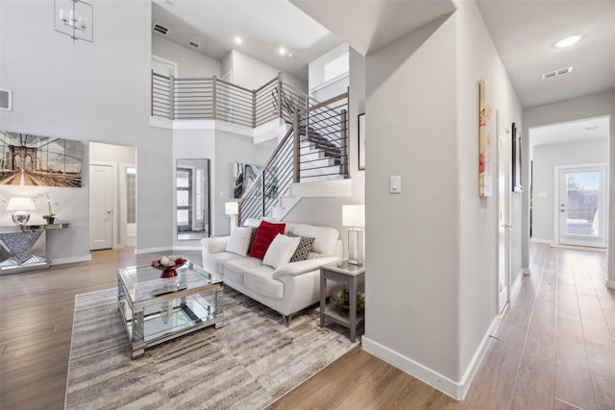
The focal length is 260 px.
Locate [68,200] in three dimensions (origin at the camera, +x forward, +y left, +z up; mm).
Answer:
(4867, 4465, 90)

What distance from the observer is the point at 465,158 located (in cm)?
163

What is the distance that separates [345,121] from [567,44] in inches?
89.6

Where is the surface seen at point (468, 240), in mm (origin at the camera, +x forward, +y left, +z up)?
(1682, -1040, -230)

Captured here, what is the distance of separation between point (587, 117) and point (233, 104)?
23.7 feet

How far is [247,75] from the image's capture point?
7664 mm

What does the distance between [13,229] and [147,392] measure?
15.6 feet

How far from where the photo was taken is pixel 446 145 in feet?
5.18

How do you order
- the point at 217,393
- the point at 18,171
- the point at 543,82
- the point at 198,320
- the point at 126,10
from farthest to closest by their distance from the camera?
the point at 126,10 > the point at 18,171 > the point at 543,82 > the point at 198,320 > the point at 217,393

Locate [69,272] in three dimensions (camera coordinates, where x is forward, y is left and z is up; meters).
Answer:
(4.28, 3.91, -1.11)

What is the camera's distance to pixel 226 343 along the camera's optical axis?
7.07ft

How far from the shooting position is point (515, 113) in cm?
347

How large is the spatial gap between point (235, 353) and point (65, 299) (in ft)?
8.46

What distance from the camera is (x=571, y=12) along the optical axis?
1947 millimetres

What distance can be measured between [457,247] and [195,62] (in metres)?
8.46

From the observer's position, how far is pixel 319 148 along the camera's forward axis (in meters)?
4.58

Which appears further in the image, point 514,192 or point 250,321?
point 514,192

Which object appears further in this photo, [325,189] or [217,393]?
[325,189]

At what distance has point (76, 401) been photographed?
1532 millimetres

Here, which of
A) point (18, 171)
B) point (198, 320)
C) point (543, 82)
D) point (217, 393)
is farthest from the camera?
point (18, 171)

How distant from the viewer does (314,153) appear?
4.19 meters

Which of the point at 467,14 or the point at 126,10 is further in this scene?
the point at 126,10

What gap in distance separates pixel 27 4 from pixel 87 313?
5424 millimetres
